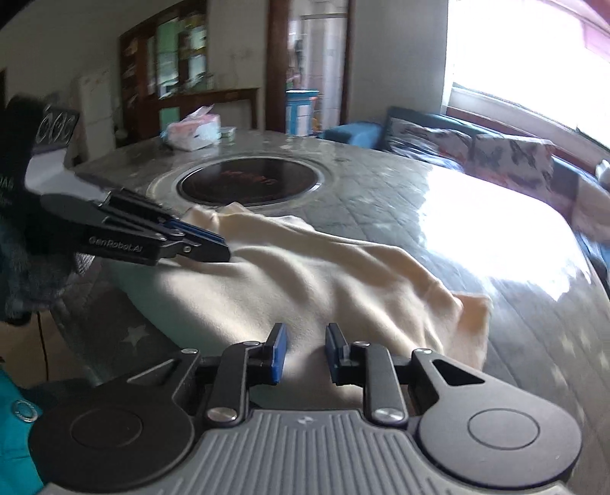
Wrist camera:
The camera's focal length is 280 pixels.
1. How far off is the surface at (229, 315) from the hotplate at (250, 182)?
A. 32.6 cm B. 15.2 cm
A
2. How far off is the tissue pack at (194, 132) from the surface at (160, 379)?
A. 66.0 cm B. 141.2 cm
A
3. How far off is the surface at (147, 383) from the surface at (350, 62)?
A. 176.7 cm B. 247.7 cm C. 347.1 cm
B
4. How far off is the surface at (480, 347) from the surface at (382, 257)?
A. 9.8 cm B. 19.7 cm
A
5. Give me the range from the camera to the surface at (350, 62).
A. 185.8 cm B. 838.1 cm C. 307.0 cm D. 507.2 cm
A
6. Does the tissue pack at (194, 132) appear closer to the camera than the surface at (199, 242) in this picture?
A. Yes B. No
B
